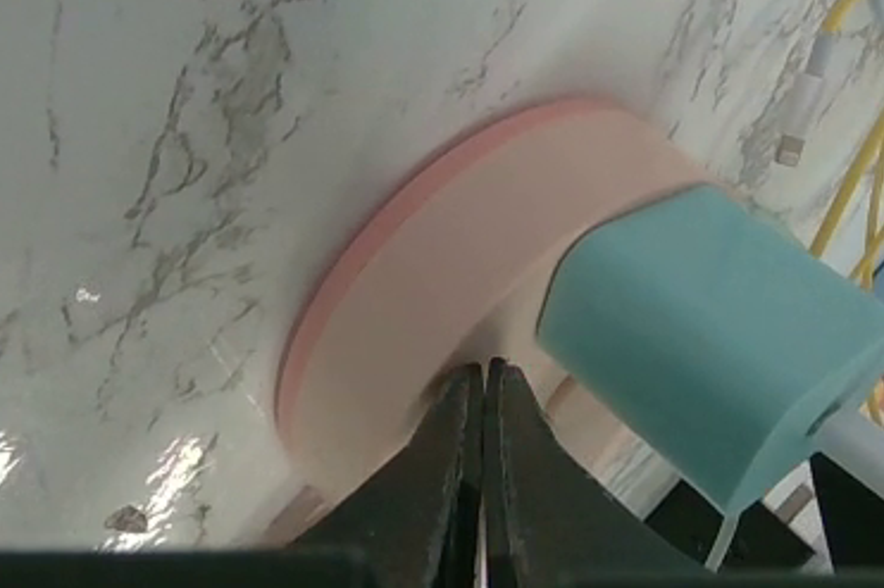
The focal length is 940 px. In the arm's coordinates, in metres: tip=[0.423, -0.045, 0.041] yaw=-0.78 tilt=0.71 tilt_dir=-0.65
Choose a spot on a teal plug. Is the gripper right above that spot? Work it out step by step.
Teal plug: pixel (720, 341)
Going straight down, the gripper lands at: (366, 271)
Error right in the picture ≈ 0.023 m
Error up in the picture ≈ 0.015 m (measured in the arm's xy plane; from this camera angle, the point appears below the landing spot)
Picture right, in the arm's axes = (cos(yaw), sin(yaw)) = (cos(-0.78), sin(-0.78)) = (0.711, -0.703)
Picture up, in the arm's axes = (-sin(yaw), cos(yaw)) = (0.703, 0.711)
Move = error right × picture right + error up × picture up = 0.023 × (0.711, -0.703) + 0.015 × (0.703, 0.711) = (0.027, -0.006) m
New position = tip + move = (0.423, -0.045) + (0.027, -0.006) = (0.450, -0.051) m
Length of the move = √(0.027² + (-0.006)²) = 0.028 m
Lined up (within 0.02 m)? 0.028 ≥ 0.02, so no
